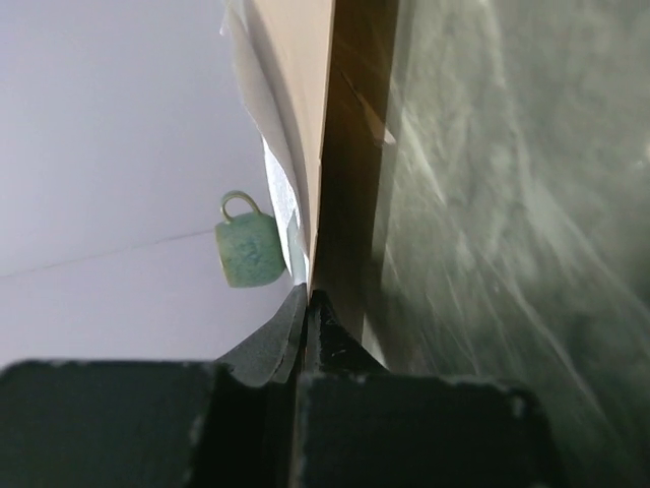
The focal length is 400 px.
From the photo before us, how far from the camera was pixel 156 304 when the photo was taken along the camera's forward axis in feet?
2.360

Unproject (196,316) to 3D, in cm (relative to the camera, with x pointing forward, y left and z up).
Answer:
(69.5, 22.2, -12.3)

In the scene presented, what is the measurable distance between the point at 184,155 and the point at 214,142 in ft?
0.205

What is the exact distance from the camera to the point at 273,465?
0.237ft

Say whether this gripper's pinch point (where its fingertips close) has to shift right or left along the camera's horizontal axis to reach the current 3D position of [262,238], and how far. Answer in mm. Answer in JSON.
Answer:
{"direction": "left", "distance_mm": 75}

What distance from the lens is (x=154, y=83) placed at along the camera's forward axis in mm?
649

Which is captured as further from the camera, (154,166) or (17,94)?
(154,166)

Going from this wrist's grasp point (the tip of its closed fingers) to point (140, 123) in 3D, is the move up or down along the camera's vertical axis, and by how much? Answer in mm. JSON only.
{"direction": "up", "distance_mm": 232}

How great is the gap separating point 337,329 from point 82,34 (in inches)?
26.62

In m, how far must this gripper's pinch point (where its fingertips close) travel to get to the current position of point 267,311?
0.556

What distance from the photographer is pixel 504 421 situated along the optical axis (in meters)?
0.031

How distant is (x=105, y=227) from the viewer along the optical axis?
0.806 metres

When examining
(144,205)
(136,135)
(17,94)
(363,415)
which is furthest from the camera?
(144,205)

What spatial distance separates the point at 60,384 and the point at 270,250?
498mm

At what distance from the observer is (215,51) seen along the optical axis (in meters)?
0.644

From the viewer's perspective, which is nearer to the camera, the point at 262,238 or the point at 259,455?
the point at 259,455

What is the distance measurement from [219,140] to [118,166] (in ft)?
0.626

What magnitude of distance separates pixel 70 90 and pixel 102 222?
269 mm

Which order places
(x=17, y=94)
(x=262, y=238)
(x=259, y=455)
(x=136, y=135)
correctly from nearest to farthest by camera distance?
(x=259, y=455), (x=262, y=238), (x=17, y=94), (x=136, y=135)

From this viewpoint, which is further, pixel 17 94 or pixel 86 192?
pixel 86 192

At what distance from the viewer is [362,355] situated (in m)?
0.083

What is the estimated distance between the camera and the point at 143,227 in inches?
32.87

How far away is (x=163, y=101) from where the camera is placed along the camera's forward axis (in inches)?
26.49

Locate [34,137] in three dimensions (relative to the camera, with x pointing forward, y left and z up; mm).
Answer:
(648, 477, 179)

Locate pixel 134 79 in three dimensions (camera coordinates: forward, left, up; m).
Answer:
(0.637, 0.305, 0.269)

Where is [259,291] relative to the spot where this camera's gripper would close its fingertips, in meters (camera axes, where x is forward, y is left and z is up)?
(0.574, 0.110, -0.063)

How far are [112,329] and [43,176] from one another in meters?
0.298
